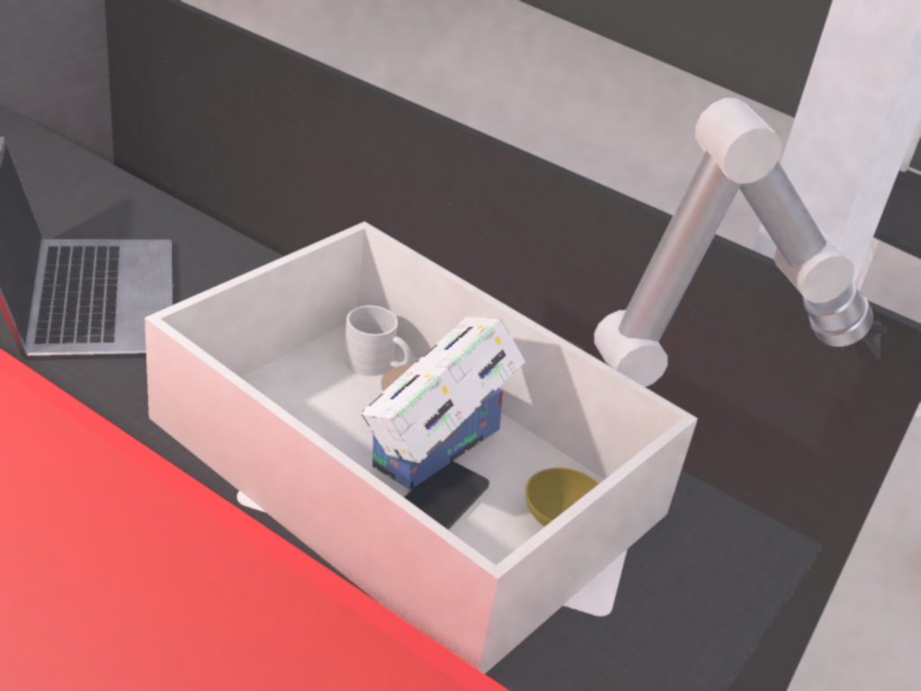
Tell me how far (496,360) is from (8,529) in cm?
62.2

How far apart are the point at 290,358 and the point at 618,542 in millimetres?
577

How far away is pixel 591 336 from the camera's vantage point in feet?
6.697

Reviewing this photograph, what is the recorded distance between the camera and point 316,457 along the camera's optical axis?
1363 mm

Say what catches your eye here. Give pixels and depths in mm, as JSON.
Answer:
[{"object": "laptop", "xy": [76, 283], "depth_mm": 1814}, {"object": "mug", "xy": [372, 347], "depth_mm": 1706}]

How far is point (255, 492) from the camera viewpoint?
1.489m

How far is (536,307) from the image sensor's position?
2087 millimetres

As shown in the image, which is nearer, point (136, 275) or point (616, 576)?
point (616, 576)

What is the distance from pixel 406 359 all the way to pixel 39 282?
0.593 meters

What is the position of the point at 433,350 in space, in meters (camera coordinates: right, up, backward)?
(-0.036, -0.007, -1.545)

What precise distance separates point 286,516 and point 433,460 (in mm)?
215

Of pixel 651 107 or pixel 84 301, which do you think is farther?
pixel 651 107

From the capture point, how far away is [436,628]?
1332 millimetres

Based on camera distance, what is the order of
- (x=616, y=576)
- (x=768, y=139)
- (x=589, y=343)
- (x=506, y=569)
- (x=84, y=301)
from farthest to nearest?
1. (x=589, y=343)
2. (x=84, y=301)
3. (x=616, y=576)
4. (x=768, y=139)
5. (x=506, y=569)

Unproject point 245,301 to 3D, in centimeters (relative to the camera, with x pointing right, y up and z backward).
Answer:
(-30.0, 6.1, -162.3)

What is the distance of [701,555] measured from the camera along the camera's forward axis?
1.526 m

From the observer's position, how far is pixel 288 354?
1754 mm

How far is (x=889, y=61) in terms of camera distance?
2.158 meters
